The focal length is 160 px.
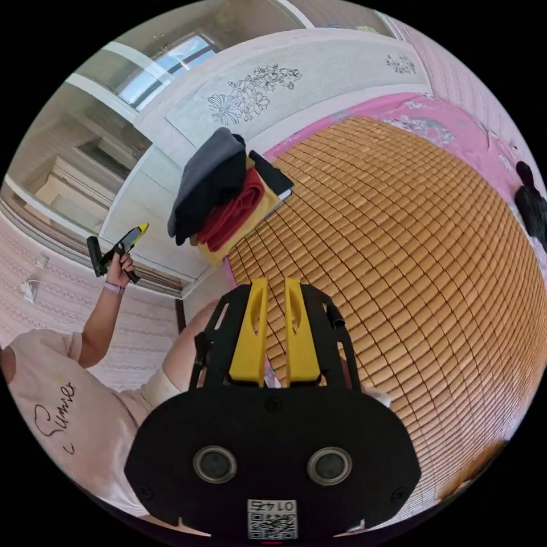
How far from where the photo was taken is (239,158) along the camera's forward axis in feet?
1.09
